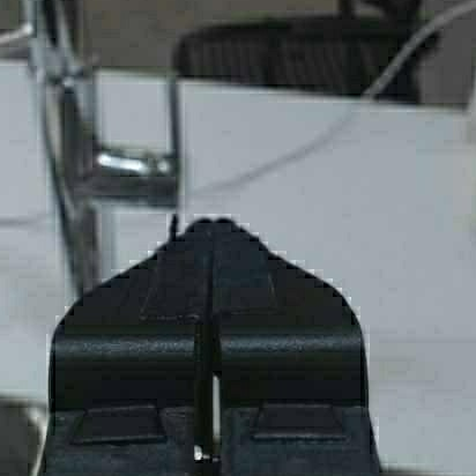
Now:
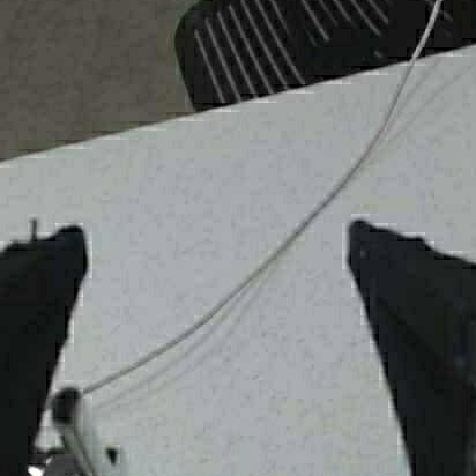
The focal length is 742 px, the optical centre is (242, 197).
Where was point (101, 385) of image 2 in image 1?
hidden
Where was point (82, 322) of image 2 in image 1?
hidden
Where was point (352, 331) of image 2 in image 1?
[281, 243]
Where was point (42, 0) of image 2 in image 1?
out of view
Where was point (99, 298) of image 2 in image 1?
hidden
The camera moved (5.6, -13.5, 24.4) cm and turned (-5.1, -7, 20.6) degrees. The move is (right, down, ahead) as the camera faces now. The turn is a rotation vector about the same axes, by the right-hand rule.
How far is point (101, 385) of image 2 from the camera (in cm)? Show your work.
Match in image 1: hidden, so can't triangulate
Estimated depth ≈ 49.5 cm
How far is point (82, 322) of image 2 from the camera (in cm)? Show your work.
Match in image 1: hidden, so can't triangulate
Estimated depth ≈ 55.4 cm
